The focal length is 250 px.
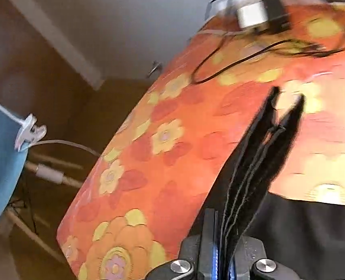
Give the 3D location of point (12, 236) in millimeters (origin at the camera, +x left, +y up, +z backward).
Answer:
(1090, -596, -1310)

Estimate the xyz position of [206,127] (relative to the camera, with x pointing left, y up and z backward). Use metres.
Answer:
(-0.048, 0.017, -0.349)

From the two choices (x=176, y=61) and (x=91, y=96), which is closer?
(x=176, y=61)

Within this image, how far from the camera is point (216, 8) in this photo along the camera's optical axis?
1.579ft

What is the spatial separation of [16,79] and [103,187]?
1.272 m

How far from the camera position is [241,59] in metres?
0.397

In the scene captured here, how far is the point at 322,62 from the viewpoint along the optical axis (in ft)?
0.960

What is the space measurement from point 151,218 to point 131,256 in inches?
2.27

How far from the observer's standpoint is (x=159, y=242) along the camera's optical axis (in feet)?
0.928

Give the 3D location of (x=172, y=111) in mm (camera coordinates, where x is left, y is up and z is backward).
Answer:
(1, 48, -420)

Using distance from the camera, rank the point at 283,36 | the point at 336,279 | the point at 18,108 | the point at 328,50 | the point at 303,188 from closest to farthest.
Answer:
the point at 336,279 < the point at 303,188 < the point at 328,50 < the point at 283,36 < the point at 18,108

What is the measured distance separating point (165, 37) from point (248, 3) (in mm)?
461

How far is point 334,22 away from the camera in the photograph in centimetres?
32.4

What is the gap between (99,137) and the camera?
4.117ft

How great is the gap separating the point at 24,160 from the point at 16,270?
979mm

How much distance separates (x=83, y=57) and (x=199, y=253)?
1657 mm

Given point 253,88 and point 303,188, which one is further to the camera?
point 253,88

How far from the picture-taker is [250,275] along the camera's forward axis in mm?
70

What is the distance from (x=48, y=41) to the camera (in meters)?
1.349

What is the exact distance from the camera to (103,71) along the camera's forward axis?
1.517m

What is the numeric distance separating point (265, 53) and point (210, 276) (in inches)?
15.01

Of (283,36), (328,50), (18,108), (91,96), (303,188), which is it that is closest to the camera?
(303,188)

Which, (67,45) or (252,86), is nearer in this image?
(252,86)
